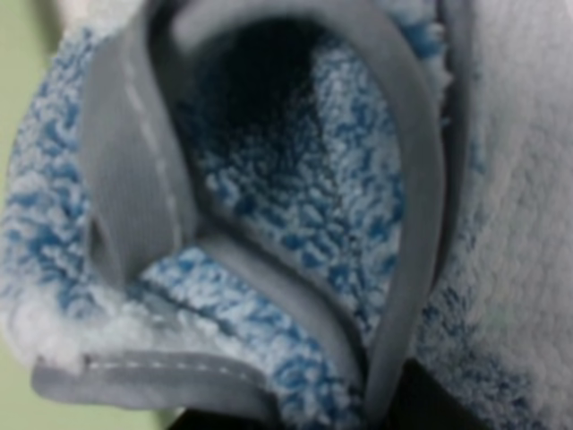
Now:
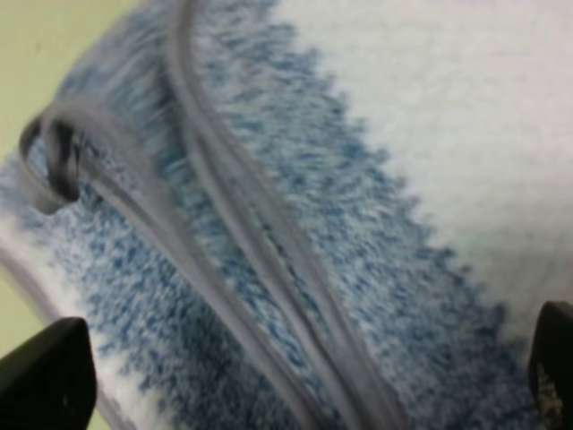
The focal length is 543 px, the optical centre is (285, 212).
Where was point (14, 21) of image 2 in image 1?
out of view
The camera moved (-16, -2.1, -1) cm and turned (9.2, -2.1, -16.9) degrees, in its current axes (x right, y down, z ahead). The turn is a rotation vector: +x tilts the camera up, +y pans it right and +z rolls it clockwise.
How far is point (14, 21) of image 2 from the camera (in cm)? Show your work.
Same point in image 1: out of view, so can't triangulate
Depth ~ 20.7 cm
